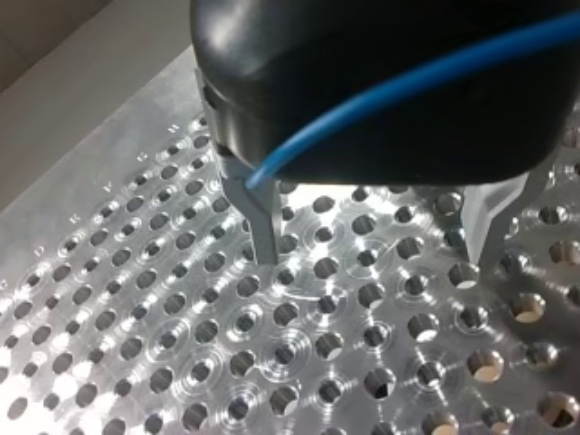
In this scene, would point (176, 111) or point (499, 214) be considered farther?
point (176, 111)

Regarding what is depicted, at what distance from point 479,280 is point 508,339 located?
0.067 feet

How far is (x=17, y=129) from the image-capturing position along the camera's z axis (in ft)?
6.417

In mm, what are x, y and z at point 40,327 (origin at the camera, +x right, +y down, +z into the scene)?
(-95, 42, 218)

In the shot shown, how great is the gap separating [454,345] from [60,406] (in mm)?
131

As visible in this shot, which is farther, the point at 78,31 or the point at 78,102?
the point at 78,31

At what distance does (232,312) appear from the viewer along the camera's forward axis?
0.184 metres

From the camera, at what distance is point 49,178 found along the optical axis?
283mm

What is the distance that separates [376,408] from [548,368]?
0.148 feet

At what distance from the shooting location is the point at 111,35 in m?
2.148

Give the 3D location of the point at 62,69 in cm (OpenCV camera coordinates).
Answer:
(-83.4, -54.3, 212.9)

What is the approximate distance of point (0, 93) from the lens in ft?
7.259

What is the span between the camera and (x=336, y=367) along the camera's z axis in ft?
0.513

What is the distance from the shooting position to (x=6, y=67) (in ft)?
7.218

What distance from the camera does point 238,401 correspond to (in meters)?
0.163

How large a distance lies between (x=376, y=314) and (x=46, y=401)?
11.8 centimetres

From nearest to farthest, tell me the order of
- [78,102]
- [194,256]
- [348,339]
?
[348,339], [194,256], [78,102]
